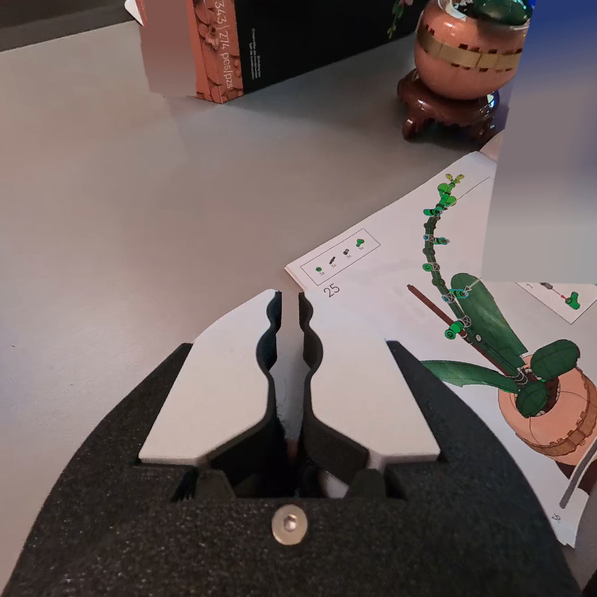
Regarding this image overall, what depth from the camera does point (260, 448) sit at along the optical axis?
69mm

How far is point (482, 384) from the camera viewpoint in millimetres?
159

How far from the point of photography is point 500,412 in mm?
151

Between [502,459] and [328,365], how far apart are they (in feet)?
0.142

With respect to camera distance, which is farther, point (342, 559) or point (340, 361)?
point (340, 361)

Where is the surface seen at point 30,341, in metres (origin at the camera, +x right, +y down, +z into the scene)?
(-0.144, 0.023, 0.157)

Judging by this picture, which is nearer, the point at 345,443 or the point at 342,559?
the point at 342,559

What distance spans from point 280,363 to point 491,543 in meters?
0.118

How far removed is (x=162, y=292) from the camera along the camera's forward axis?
0.580 feet

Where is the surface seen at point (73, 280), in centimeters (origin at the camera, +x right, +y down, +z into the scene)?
(-13.4, -1.0, 17.8)

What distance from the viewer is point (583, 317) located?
0.600 ft

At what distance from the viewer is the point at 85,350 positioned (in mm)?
157

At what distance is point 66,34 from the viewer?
1.057ft

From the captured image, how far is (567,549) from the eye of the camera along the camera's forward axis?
0.125m

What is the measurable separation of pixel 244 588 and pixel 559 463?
166mm

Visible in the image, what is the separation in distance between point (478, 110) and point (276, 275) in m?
0.207

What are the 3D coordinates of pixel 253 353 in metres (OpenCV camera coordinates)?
(-0.014, 0.017, 0.090)

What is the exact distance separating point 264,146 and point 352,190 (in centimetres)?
8.2

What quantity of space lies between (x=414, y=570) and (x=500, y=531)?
0.019 metres

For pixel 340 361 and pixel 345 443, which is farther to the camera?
pixel 340 361

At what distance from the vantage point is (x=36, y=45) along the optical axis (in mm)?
308

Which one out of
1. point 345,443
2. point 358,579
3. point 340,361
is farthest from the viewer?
point 340,361

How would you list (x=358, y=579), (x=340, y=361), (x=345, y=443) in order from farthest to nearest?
(x=340, y=361) → (x=345, y=443) → (x=358, y=579)
